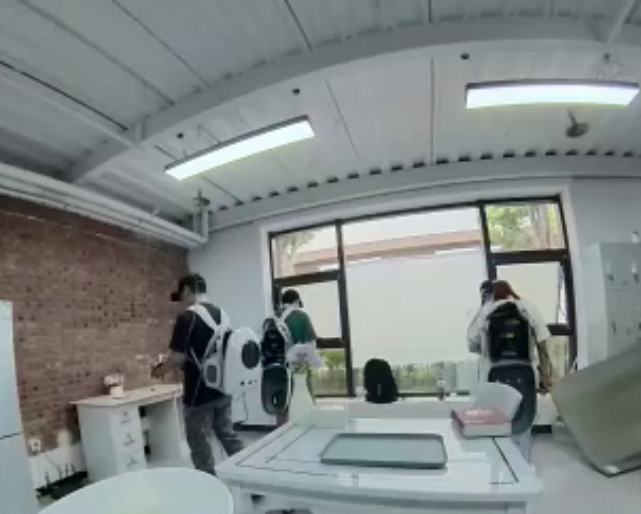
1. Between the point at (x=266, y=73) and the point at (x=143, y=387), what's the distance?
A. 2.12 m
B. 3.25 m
B. 3.25 m
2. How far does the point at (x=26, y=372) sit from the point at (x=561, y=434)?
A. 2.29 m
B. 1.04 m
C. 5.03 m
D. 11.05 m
C. 5.03 m
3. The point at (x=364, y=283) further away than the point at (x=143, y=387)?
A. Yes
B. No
A. Yes
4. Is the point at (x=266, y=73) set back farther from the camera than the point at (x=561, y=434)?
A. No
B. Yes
A. No
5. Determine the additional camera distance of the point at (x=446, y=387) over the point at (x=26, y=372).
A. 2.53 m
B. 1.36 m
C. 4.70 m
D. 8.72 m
B. 1.36 m
